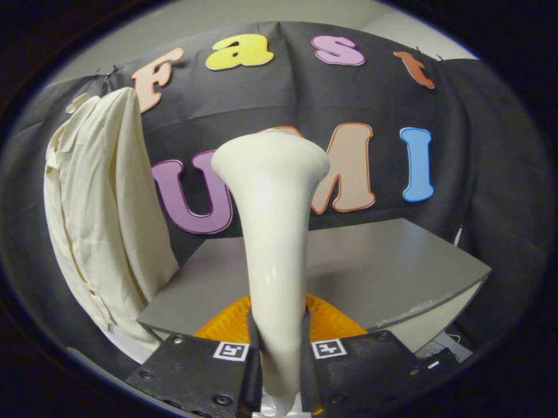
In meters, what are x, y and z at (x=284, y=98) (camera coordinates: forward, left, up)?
(0.451, -0.014, 0.356)

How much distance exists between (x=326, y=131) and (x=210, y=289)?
0.501 m

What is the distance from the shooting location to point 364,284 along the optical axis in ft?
0.708

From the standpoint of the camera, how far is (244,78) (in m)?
0.431

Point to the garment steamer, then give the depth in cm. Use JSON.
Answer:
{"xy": [275, 243], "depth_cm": 11.3}

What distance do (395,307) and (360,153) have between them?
46.9cm

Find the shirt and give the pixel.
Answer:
(97, 215)

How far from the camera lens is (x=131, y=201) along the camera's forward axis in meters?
0.200

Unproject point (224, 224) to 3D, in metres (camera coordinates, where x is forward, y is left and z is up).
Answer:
(0.570, 0.170, -0.056)

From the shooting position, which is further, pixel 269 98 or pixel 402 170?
pixel 402 170

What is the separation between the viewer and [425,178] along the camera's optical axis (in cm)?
51.9

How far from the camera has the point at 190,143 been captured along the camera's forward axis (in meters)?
0.482

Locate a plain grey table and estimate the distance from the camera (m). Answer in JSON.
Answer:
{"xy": [370, 260], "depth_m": 0.271}

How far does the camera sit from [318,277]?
25.2 centimetres

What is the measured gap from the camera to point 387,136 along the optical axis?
48.0 cm

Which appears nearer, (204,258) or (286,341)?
(286,341)

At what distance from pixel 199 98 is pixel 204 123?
0.352 feet

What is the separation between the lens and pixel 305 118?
0.465 m

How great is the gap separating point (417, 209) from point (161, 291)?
774 millimetres

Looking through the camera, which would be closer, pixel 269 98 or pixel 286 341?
pixel 286 341
